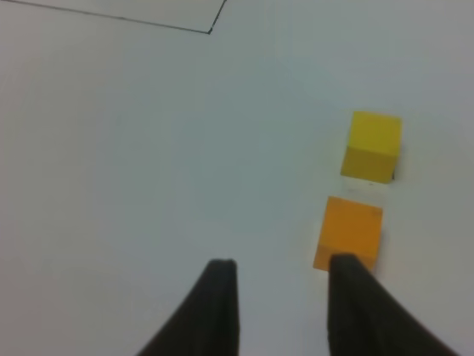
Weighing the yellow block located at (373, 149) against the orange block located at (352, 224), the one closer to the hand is the orange block.
